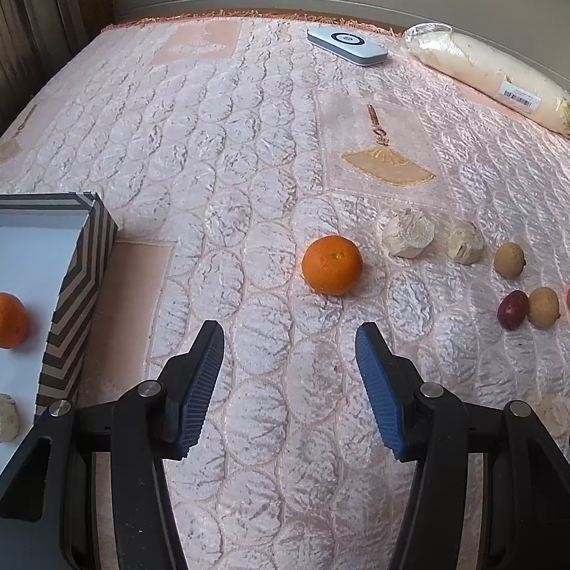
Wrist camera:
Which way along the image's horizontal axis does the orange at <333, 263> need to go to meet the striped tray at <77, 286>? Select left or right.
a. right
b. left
b
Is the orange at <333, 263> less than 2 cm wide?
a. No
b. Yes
a
